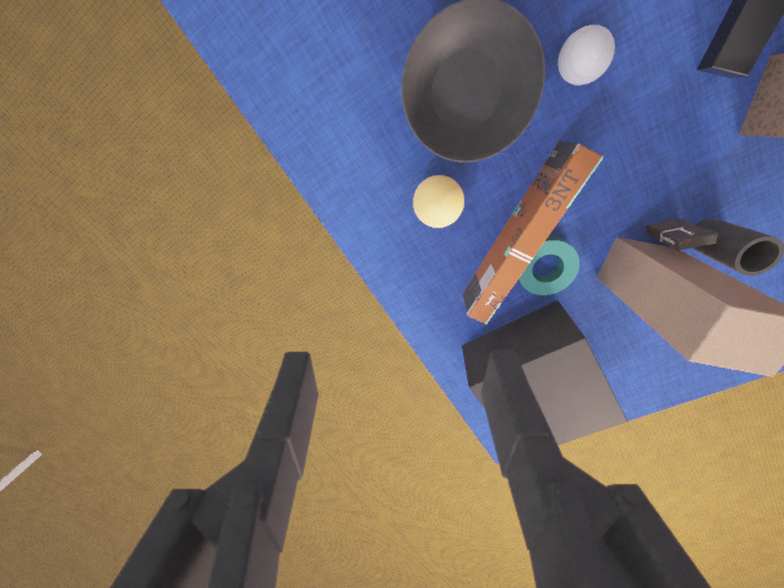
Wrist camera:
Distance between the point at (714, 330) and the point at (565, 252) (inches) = 5.6
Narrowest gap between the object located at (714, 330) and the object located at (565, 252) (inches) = 1.2
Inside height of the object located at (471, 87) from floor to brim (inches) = 1.5
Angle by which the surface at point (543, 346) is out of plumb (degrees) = 0
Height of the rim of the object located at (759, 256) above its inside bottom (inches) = 2.2
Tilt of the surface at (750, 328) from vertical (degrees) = 90
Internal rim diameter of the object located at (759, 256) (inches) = 1.1
